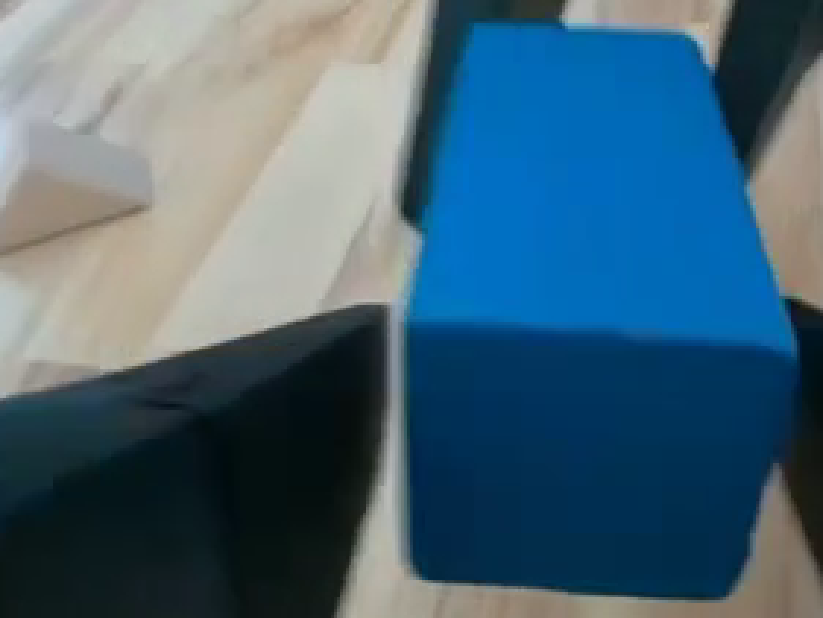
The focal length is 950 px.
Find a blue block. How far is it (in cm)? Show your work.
Position in the image: (601, 373)
Opposite edges: (410, 296), (786, 327)
Apparent span = √((786 − 410)² + (327 − 296)²) = 377 px
True span ≈ 3.0 cm
Depth = focal length × true span / apparent span = 950 × 3.0 / 377 = 7.6 cm
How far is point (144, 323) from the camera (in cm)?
26.4
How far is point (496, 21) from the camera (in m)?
0.127
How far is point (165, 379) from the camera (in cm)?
7.4
